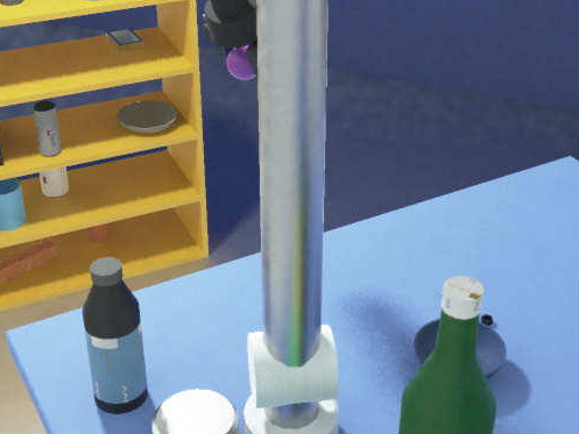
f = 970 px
### The ball seen at (239, 64) is less than 1700 millimetres from camera, true?
Yes.

### What's nearer the camera in this picture, the bottle seen at (449, 399) or the can seen at (195, 431)?
The bottle.

### Give me the depth of the surface at (503, 217).
1327 millimetres.

### Compared with the surface at (13, 393), is the surface at (332, 269) closer to the camera?
Yes.

### Which of the surface at (199, 221) or the surface at (255, 374) is the shorter distance from the camera?
The surface at (255, 374).

### Of the surface at (289, 128) and the surface at (287, 422), which sits deeper in the scene?
The surface at (287, 422).

### What's the length of the vector from the ball seen at (239, 64) to the surface at (503, 217)?
435 millimetres.

